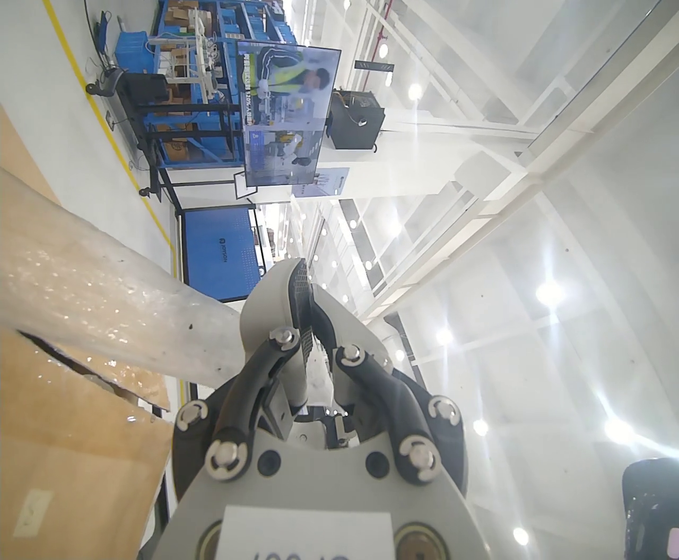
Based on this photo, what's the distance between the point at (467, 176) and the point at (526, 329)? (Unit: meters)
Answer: About 4.92 metres, straight-line.
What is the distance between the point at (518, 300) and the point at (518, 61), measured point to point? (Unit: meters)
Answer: ~6.29 metres
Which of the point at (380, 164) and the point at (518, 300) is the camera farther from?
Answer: The point at (518, 300) is more distant.
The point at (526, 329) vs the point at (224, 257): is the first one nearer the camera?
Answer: no
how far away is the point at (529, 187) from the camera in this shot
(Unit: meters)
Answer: I'd estimate 5.26 metres.
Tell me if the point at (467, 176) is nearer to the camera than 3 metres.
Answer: no
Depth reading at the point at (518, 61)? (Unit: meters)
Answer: That's 5.89 metres.
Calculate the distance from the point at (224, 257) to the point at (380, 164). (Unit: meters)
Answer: Close to 2.83 metres.
